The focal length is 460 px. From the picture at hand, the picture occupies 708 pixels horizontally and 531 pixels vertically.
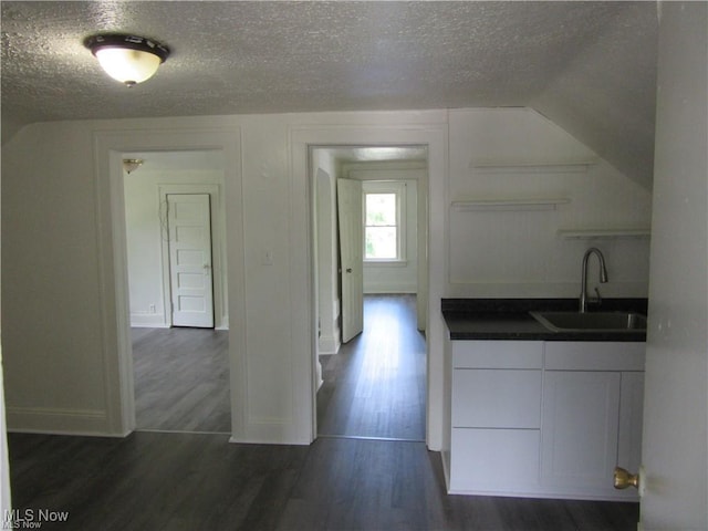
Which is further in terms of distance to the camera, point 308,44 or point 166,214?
point 166,214

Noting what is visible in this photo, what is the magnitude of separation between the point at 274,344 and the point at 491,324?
1.38 meters

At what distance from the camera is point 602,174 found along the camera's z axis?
9.01ft

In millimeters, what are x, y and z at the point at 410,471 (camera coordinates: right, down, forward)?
(337, 1220, 2691)

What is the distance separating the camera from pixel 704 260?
69cm

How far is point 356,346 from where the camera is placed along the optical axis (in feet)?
17.7

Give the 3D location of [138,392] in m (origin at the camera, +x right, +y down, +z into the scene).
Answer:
(-1.90, 1.12, 4.02)

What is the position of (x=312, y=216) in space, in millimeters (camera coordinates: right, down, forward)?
(-272, -323, 2984)

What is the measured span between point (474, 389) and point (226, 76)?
197 centimetres

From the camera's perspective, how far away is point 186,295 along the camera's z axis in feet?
21.2

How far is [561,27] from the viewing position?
159cm

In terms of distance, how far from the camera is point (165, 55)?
5.94 feet

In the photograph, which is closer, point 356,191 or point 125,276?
point 125,276

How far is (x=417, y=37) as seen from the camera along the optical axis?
1.69 meters

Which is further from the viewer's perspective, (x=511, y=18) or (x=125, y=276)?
(x=125, y=276)

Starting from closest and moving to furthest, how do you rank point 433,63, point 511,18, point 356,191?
point 511,18 < point 433,63 < point 356,191

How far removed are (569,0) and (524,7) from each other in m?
0.13

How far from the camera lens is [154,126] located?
2953 mm

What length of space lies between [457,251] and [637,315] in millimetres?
1120

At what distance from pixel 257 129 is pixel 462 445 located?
2211 millimetres

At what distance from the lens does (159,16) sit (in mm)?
1507

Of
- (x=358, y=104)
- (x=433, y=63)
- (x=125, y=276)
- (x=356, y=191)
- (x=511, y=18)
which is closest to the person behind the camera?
(x=511, y=18)

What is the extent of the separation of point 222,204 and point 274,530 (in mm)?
4815
